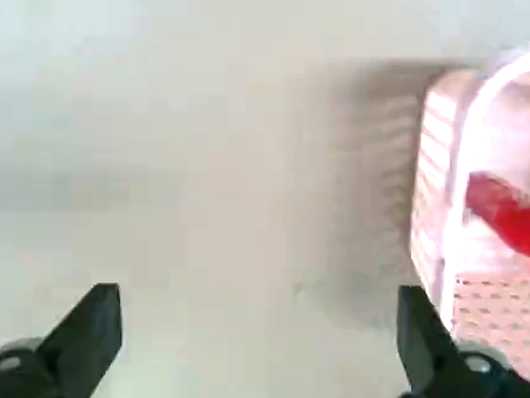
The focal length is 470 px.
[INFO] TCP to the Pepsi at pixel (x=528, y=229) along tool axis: 24.8 cm
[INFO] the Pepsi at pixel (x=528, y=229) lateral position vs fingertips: right: 21.3 cm
